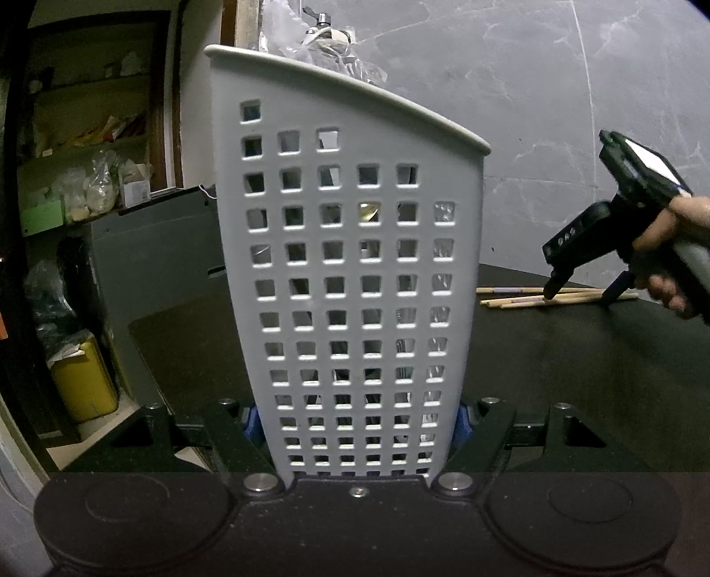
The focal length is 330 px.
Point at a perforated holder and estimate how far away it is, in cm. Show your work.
Position in the image: (355, 275)
Endpoints: (226, 264), (478, 264)
Apparent size = 478 − 226 = 252 px
Actual size ≈ 6.6 cm
Depth = focal length × actual size / apparent size = 330 × 6.6 / 252 = 8.6 cm
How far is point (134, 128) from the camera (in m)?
1.29
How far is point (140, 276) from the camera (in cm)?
82.7
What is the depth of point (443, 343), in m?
0.09
